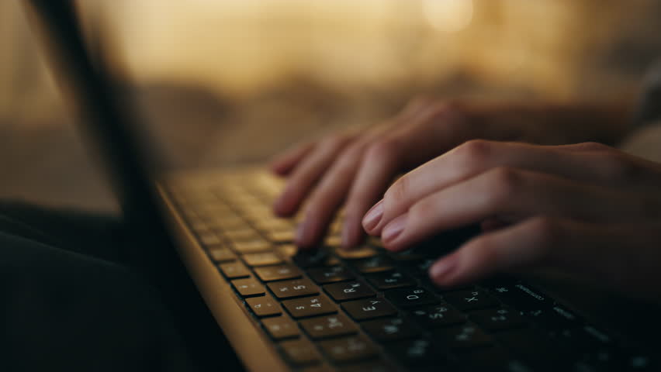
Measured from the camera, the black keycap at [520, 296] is 0.18 m away.
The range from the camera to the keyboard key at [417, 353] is 0.16 m.
